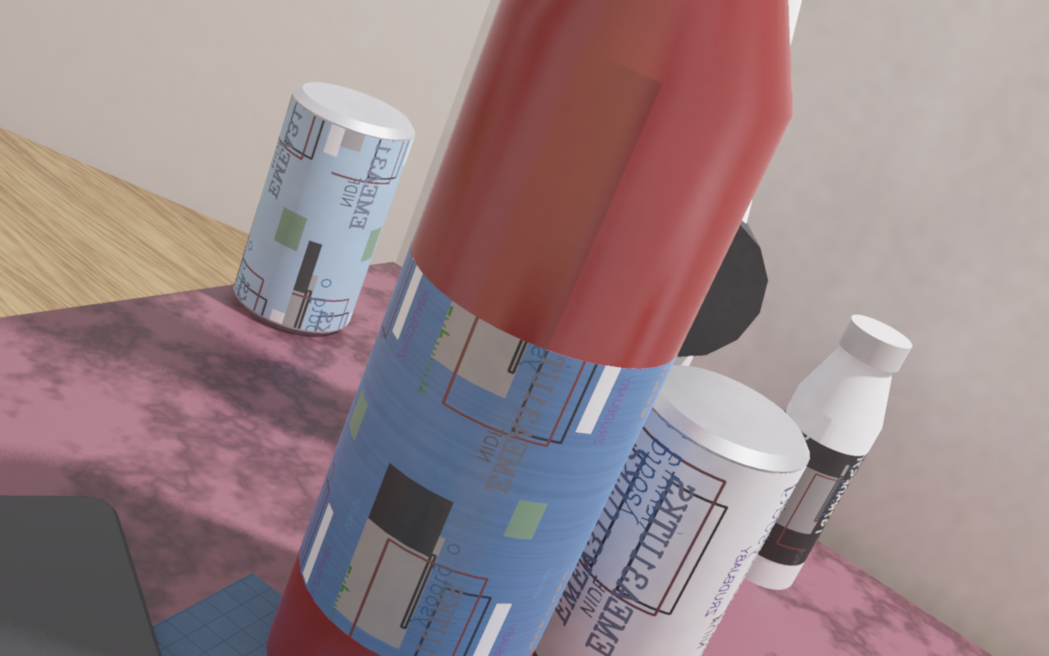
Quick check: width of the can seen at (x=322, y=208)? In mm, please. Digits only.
64
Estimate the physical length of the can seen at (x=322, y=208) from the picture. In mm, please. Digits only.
132
